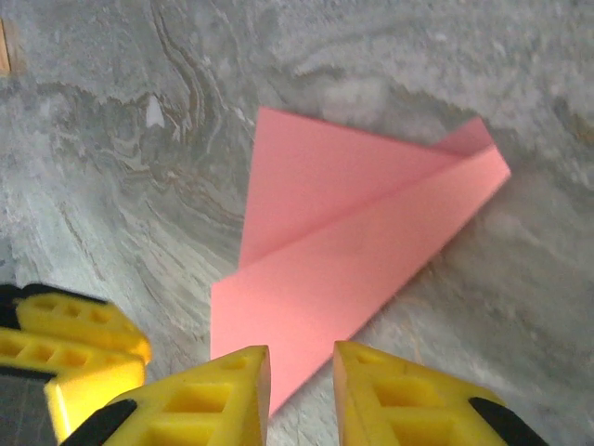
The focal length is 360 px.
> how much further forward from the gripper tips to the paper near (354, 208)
38 mm
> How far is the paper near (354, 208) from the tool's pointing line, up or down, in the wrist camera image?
Up by 27 mm
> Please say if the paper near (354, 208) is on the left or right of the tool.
Right
